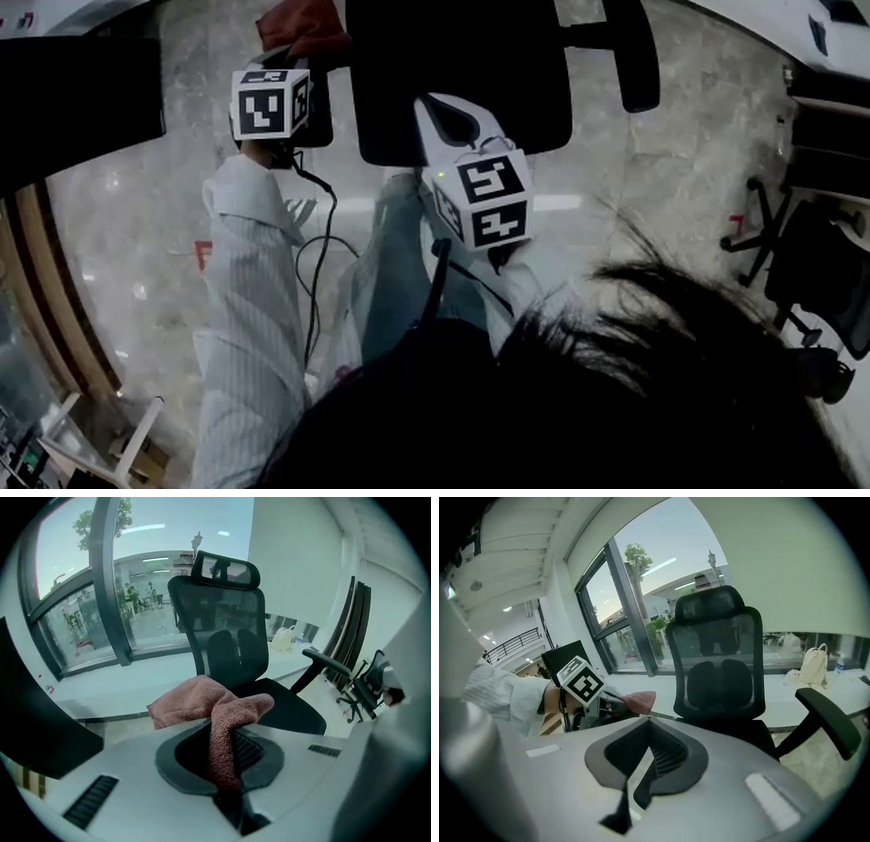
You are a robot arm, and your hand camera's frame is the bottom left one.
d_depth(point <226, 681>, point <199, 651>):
8.9 centimeters
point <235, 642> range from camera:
47.7 centimeters
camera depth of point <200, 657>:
40.5 centimeters
